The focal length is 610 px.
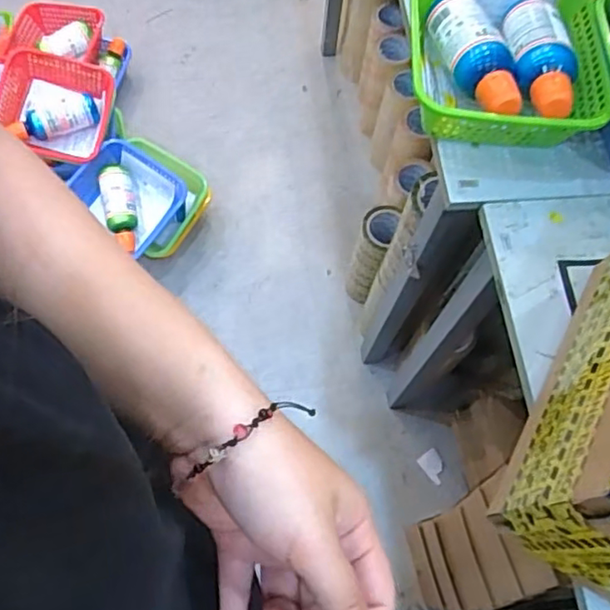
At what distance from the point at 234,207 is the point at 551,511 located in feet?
4.052

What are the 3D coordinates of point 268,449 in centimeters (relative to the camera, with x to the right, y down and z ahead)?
(-1.6, 6.2, 26.0)

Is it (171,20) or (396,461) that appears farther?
(171,20)

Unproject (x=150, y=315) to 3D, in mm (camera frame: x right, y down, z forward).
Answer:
(-71, 5, 276)

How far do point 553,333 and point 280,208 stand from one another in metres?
1.010

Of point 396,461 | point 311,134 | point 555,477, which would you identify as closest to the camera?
point 555,477

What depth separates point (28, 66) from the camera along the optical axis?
1.312 m

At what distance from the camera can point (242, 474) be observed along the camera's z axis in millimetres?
255

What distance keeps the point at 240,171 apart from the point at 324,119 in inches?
11.49

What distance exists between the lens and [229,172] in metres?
1.601

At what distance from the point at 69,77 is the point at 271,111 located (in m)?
0.564

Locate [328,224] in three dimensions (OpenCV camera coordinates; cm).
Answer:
(5.9, -20.3, 151.9)

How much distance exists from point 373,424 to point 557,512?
3.176 ft

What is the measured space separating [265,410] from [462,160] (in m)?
0.539

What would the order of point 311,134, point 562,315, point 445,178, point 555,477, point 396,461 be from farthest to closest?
point 311,134, point 396,461, point 445,178, point 562,315, point 555,477

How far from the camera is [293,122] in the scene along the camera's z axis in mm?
1679

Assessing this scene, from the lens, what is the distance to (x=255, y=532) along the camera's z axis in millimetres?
256

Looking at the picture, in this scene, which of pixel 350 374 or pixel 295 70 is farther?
pixel 295 70

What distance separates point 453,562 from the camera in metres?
1.024

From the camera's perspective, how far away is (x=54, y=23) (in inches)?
61.26

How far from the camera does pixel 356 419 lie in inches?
54.58

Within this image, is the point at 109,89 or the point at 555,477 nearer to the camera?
the point at 555,477

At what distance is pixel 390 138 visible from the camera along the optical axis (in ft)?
4.730
